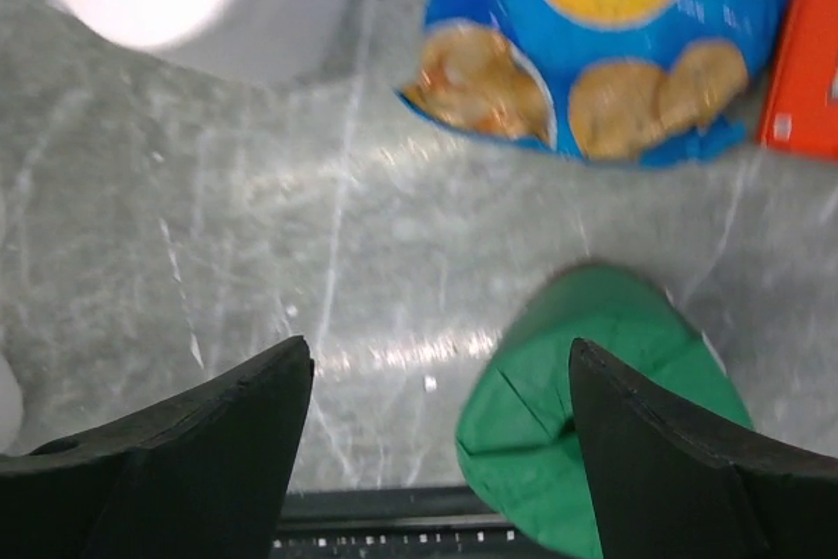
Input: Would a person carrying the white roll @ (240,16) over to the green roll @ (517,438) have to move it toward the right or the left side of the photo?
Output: Right
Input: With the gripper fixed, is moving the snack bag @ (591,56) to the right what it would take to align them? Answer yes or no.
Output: No
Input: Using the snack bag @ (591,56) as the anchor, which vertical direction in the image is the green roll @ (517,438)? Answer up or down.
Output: Down
